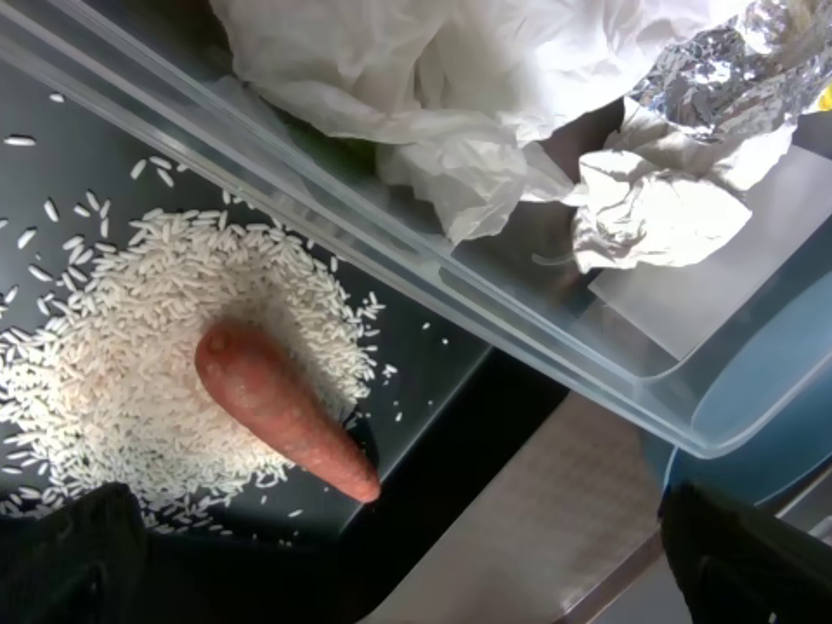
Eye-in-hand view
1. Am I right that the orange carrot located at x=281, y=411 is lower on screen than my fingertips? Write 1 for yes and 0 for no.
0
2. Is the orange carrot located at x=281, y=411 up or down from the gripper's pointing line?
down
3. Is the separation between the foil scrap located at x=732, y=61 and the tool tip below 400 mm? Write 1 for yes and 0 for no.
1
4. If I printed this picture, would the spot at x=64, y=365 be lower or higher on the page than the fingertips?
higher
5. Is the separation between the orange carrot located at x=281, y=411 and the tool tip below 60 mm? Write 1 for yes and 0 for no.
0
